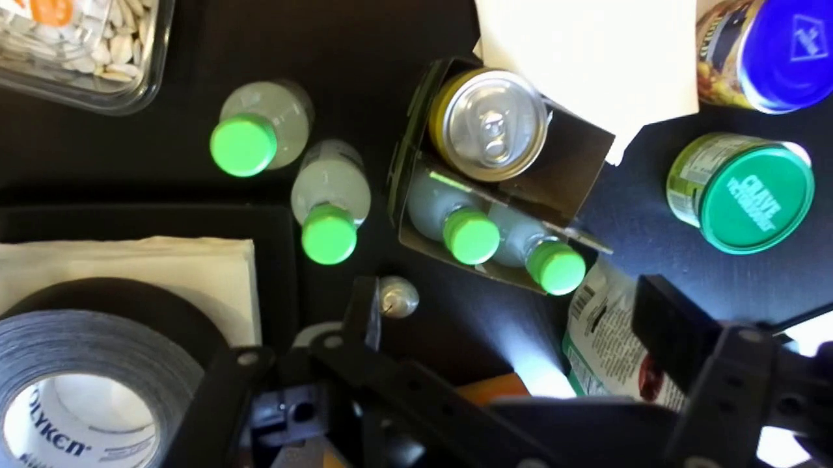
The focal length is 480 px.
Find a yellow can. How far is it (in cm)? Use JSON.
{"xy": [487, 116], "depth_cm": 24.2}
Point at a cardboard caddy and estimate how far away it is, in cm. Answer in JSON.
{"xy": [548, 192], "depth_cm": 31.3}
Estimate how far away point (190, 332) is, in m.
0.294
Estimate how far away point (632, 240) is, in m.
0.450
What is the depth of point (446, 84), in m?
0.264
